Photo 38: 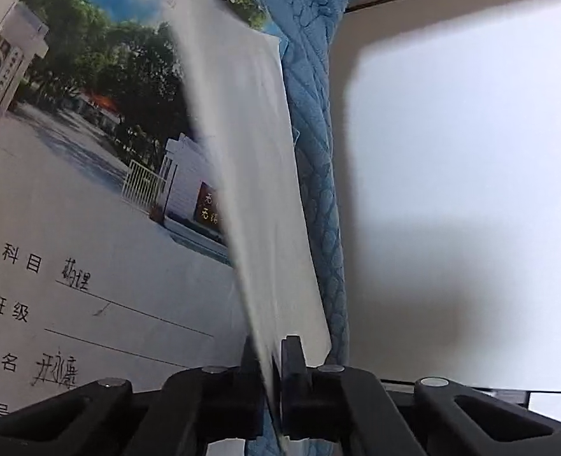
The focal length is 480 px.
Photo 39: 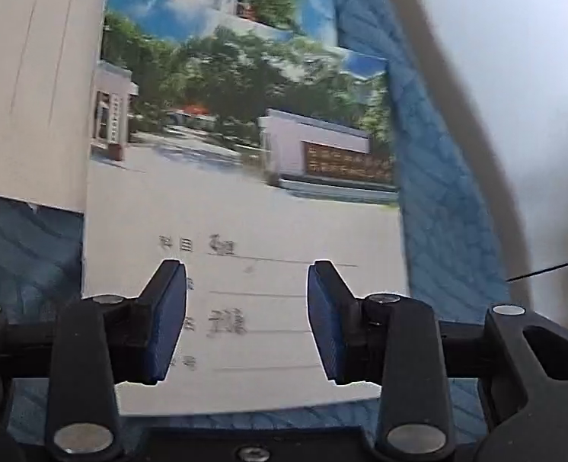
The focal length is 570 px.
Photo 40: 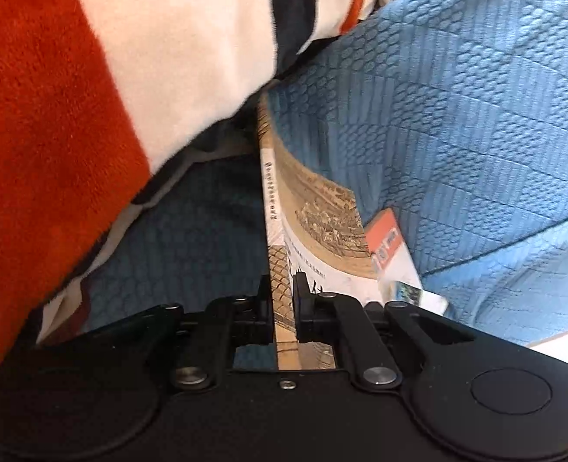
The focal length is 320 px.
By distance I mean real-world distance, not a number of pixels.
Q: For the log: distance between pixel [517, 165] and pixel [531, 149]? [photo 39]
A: approximately 1.8 centimetres
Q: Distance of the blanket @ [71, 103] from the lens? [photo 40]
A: approximately 6.8 centimetres
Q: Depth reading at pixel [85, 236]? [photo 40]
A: approximately 8.4 centimetres
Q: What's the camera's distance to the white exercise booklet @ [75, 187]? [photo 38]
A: approximately 15.3 centimetres
